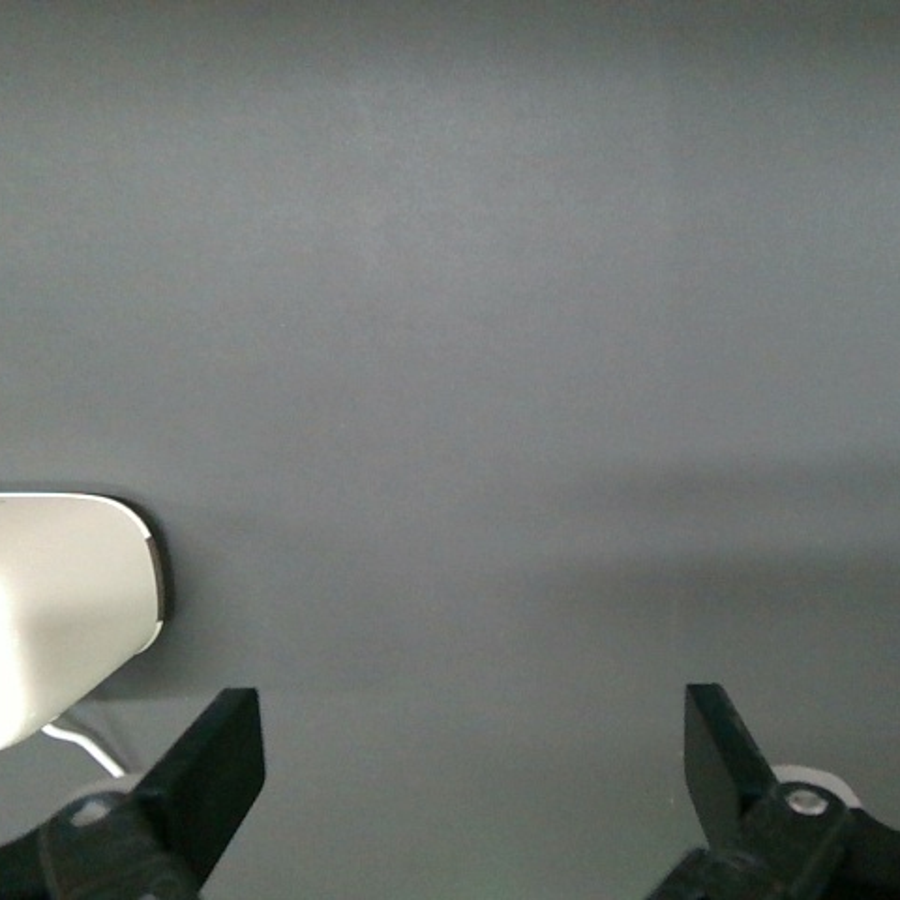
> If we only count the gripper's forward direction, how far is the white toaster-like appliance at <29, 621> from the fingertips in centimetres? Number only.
26.5
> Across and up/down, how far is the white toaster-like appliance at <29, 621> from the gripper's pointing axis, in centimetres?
28.7 left and 6.0 down
